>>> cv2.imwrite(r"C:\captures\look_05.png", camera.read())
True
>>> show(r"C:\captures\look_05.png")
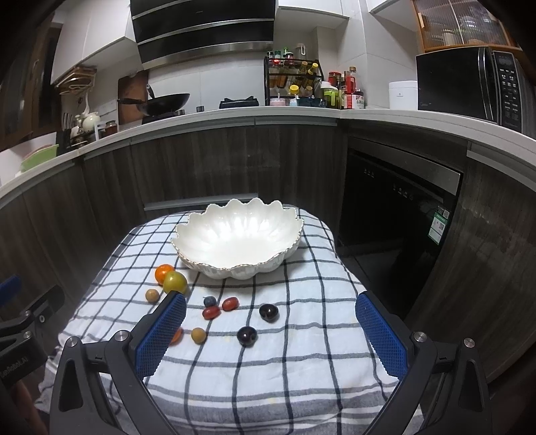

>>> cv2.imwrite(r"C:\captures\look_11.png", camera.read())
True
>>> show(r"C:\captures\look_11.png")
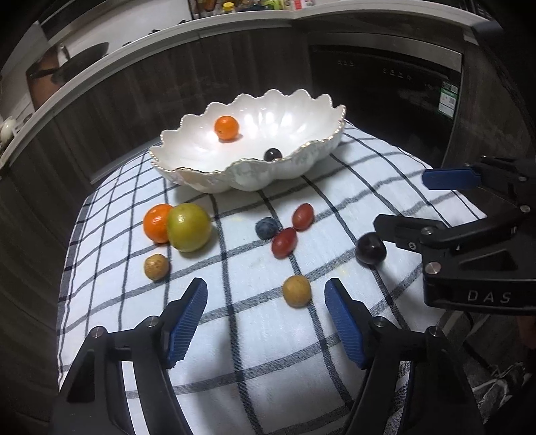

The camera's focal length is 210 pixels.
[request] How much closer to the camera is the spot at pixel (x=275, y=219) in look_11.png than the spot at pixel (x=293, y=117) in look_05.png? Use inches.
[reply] 22.3
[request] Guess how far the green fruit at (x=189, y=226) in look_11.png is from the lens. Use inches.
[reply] 6.9
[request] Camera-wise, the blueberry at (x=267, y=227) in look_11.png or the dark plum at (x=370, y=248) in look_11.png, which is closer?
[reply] dark plum
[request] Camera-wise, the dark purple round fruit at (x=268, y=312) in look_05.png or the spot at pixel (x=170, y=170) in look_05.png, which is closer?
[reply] dark purple round fruit at (x=268, y=312) in look_05.png
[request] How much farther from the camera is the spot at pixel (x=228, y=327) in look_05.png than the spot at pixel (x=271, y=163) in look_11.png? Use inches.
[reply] 4.2
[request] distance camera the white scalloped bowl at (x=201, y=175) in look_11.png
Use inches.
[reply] 7.3
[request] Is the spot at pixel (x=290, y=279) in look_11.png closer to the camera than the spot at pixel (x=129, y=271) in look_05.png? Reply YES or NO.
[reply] YES
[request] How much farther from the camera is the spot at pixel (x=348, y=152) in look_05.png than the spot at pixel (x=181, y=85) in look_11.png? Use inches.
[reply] 10.5
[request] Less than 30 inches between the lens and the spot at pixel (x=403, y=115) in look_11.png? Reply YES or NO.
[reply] YES
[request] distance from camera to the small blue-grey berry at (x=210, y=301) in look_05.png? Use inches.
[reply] 12.7
